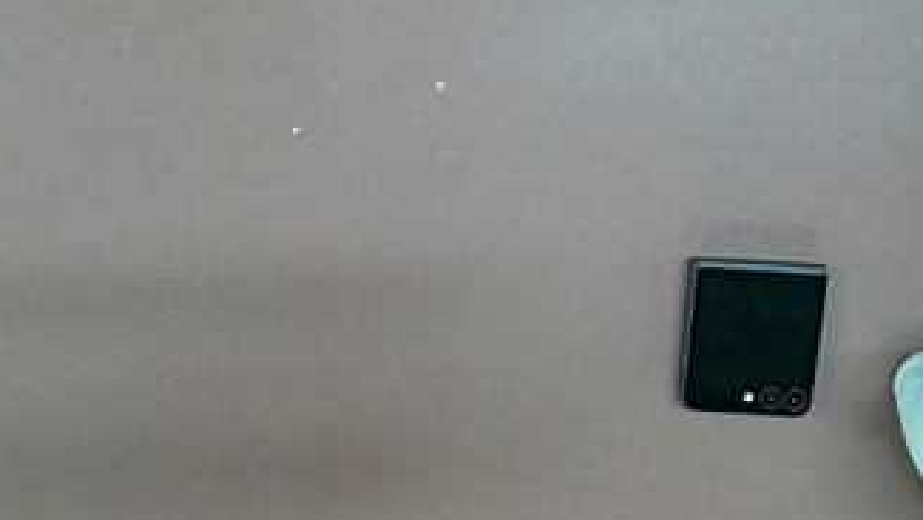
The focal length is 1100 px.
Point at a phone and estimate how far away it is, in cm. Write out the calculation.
Pixel: (754, 336)
Edges: (748, 412), (758, 258)
Span in the image = √((758 - 748)² + (412 - 258)²) = 154 px
True span ≈ 8.4 cm
Depth = focal length · true span / span in the image = 1100 · 8.4 / 154 = 60.0 cm
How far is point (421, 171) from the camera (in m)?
0.585
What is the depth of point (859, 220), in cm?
58.3
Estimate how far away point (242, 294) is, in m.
0.603
